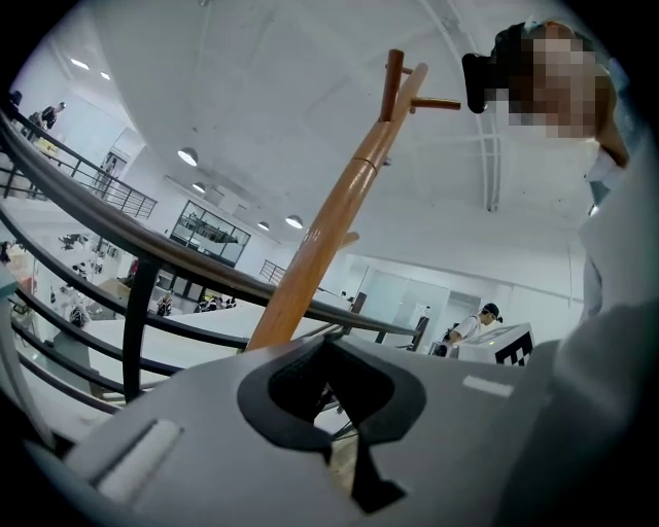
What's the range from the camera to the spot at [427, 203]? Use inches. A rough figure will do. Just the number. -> 113
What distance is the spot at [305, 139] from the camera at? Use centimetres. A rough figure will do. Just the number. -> 267
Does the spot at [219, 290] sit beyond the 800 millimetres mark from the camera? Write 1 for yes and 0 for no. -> 0
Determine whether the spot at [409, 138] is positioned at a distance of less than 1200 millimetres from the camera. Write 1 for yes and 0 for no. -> 0
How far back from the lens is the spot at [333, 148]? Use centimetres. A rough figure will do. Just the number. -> 270
